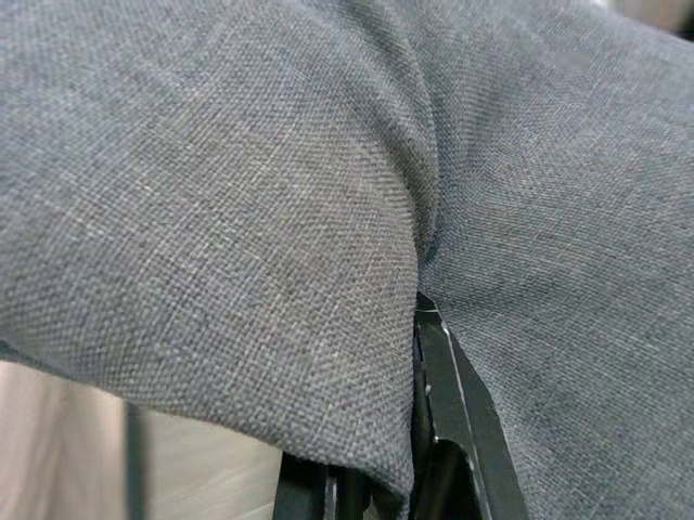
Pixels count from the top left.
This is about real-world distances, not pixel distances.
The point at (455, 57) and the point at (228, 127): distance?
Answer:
5.8 centimeters
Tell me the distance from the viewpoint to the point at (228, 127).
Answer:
6.6 centimeters
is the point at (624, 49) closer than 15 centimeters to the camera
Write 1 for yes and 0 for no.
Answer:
1
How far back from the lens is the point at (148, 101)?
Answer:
6.4 centimeters
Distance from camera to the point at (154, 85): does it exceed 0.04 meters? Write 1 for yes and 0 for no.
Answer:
1
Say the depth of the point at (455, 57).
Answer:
9.8 centimeters
